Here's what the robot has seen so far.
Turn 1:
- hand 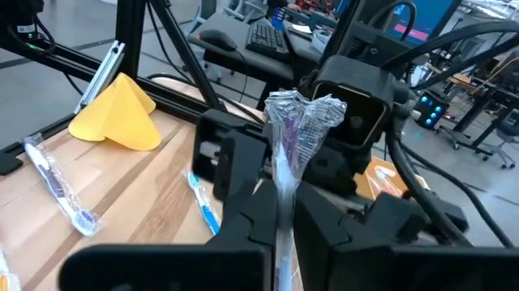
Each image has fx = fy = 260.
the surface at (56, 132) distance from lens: 15.7 inches
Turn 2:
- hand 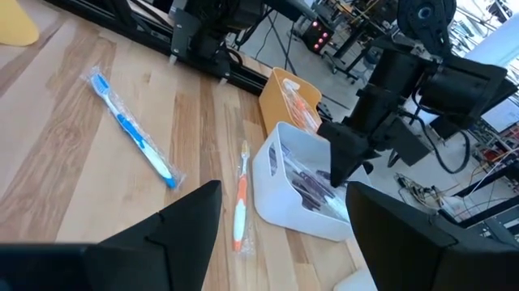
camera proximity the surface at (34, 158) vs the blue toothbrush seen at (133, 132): the surface at (34, 158)
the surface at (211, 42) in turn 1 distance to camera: 32.4 inches
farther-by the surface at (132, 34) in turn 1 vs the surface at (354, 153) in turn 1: 11.6 inches
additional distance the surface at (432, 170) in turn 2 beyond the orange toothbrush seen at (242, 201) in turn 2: 145.3 inches
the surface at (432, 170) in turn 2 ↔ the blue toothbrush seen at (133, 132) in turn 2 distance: 184.9 inches
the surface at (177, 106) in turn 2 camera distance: 16.7 inches
